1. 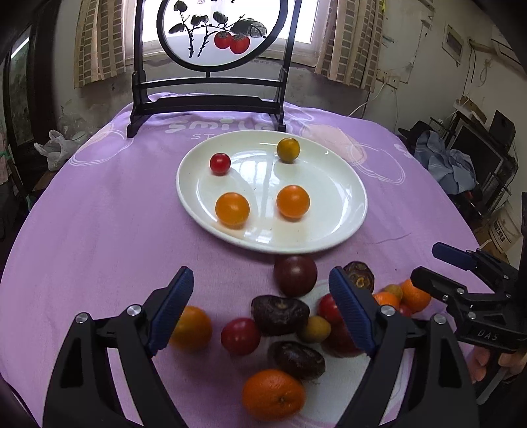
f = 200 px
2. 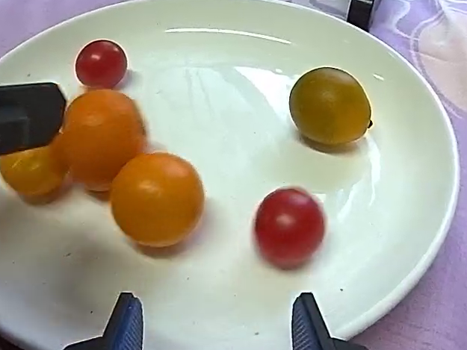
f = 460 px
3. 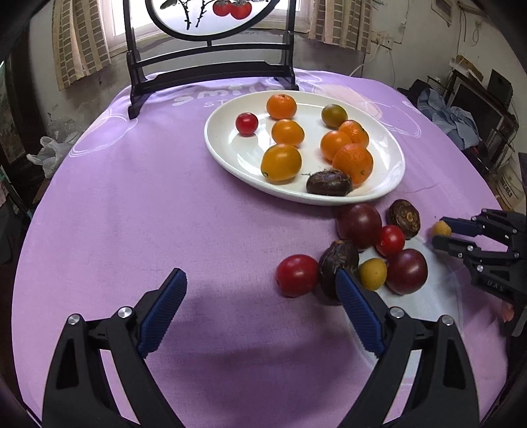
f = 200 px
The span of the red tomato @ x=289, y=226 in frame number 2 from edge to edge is 2.8 cm.
